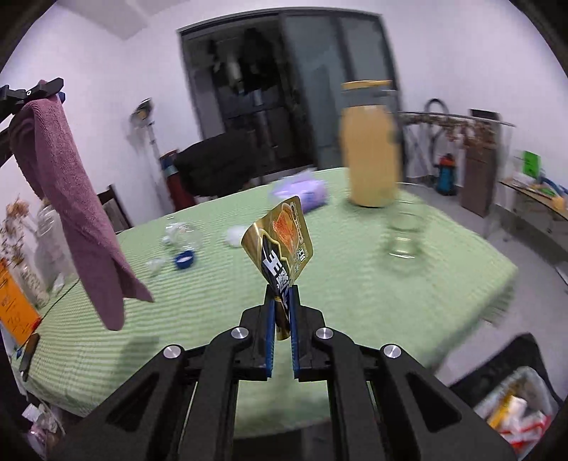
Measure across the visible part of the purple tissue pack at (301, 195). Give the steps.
Real span ~ 10.2 cm
Opposite edges: (292, 175), (308, 211)
Span in pixels = sqrt((308 - 292)**2 + (211 - 175)**2) = 39 px
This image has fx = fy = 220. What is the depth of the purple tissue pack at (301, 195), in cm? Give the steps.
Distance = focal length * real span / span in pixels = 220 * 10.2 / 39 = 57.5 cm
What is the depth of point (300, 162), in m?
3.727
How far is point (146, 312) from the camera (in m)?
0.324
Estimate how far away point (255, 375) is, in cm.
6.2
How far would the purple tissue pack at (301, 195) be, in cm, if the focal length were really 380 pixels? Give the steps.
Distance = focal length * real span / span in pixels = 380 * 10.2 / 39 = 99.4 cm
